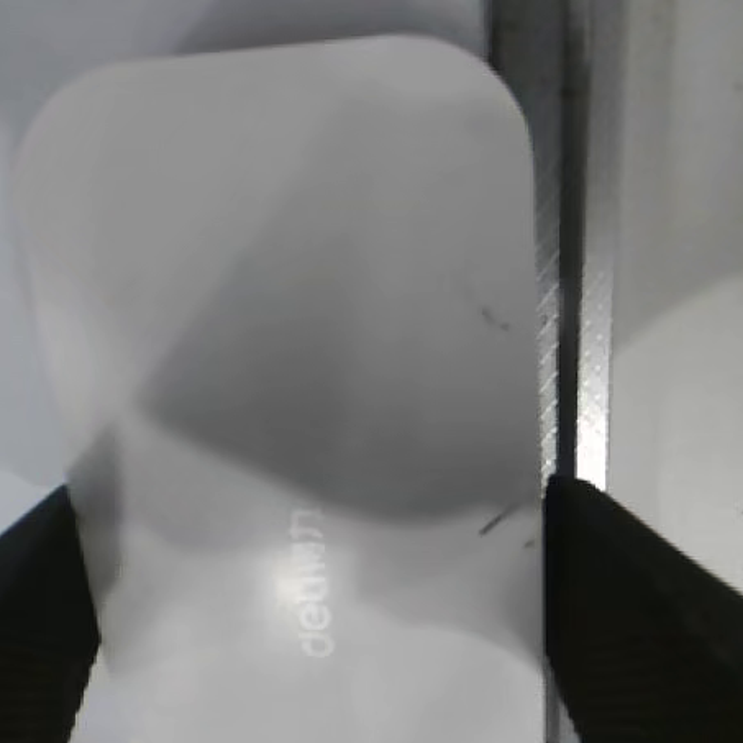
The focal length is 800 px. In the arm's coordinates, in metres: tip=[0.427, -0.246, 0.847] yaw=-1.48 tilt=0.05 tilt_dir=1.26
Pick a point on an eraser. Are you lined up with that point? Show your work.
Eraser: at (291, 412)
Where the gripper would land: (320, 532)
Gap right in the picture ≈ -0.003 m
Gap up in the picture ≈ 0.025 m
Picture right, in the arm's axes = (cos(yaw), sin(yaw)) = (cos(-1.48), sin(-1.48)) = (0.091, -0.996)
Picture up, in the arm's axes = (-sin(yaw), cos(yaw)) = (0.996, 0.091)
Move = gap right × picture right + gap up × picture up = -0.003 × (0.091, -0.996) + 0.025 × (0.996, 0.091) = (0.025, 0.005) m
New position = tip + move = (0.427, -0.246) + (0.025, 0.005) = (0.452, -0.241) m
Length of the move = √(0.025² + 0.005²) = 0.025 m
Lined up (within 0.02 m)? 0.025 ≥ 0.02, so no
